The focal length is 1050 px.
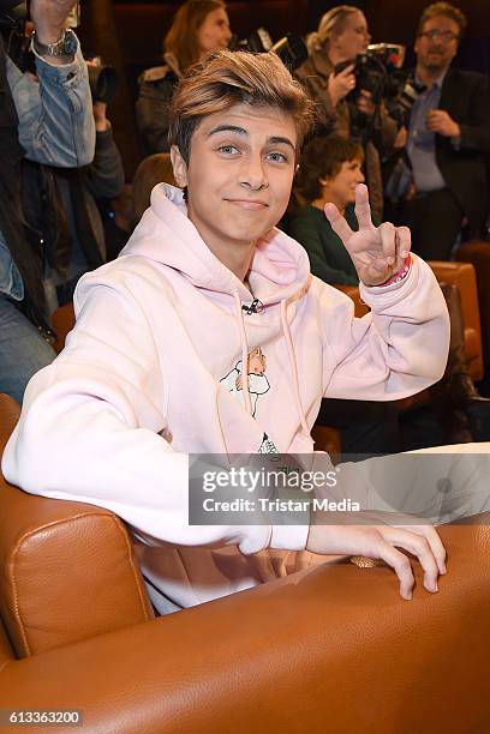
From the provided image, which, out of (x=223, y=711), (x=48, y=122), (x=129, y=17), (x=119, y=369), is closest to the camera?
(x=223, y=711)

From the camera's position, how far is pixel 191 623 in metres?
1.06

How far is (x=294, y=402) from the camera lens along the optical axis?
149 centimetres

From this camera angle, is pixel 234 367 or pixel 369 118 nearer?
pixel 234 367

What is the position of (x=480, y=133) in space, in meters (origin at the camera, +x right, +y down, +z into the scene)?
(0.84, -0.83, 3.76)

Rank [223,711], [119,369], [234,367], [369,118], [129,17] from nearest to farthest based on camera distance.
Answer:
[223,711] < [119,369] < [234,367] < [369,118] < [129,17]

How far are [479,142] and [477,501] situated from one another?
2.64 meters

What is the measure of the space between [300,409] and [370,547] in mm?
373

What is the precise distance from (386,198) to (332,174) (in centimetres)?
84

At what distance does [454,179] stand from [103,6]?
1.75m

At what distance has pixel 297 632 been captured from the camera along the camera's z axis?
41.4 inches

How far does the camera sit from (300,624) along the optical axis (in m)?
1.06

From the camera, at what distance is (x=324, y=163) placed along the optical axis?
3.01 metres

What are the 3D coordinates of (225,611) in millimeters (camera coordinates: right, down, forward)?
(-20, 251, 1084)

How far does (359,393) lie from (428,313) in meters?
0.19

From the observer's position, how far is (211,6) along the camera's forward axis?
311 cm

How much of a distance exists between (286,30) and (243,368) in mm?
4124

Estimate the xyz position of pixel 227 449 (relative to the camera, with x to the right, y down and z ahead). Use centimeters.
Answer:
(-2, 11, 139)

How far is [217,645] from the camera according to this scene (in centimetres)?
103

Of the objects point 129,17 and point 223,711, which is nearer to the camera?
point 223,711

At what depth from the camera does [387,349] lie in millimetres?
1594

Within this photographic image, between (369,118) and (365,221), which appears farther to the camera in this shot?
(369,118)

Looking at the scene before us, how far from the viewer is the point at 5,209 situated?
190 cm
